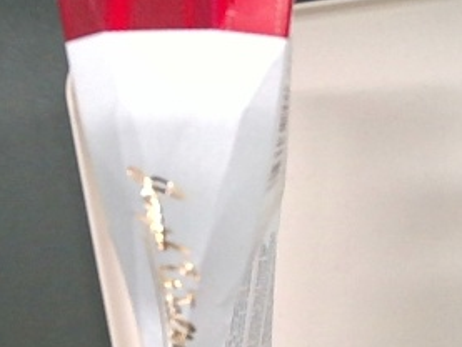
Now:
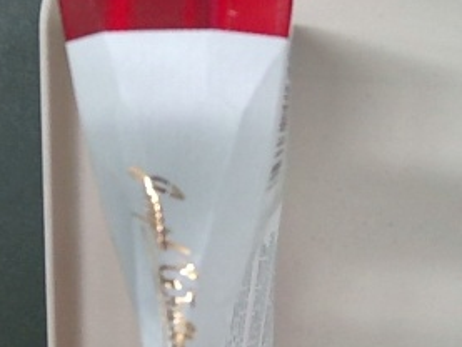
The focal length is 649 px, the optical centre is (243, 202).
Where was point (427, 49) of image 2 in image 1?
[291, 73]
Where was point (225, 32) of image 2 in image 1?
moved
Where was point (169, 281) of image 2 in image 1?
moved
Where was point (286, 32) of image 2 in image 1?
moved
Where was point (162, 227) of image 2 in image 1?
moved
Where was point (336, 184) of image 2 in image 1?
hidden
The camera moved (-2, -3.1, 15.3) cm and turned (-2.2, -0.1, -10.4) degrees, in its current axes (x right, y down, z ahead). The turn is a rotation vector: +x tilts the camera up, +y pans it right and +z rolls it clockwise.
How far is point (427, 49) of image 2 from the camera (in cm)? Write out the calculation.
Match in image 1: (291, 73)
Lens distortion: small
Without the rotation = (291, 73) rotated by (2.2, 0.1, 10.4) degrees = (317, 58)
Parallax in x = 317 - 427 = -110 px
Pixels from centre = 317 - 243 = 74 px
Depth = (focal length * move right - pixels from centre * move ahead) / parallax = (649 * (-2) - 74 * 15.3) / (-110) = (-1298 - 1132.2) / (-110) = -2430.2 / (-110) = 22.1 cm
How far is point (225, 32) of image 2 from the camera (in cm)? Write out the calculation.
Match in image 1: it moved, so can't triangulate
Depth by eye ≈ 11.2 cm
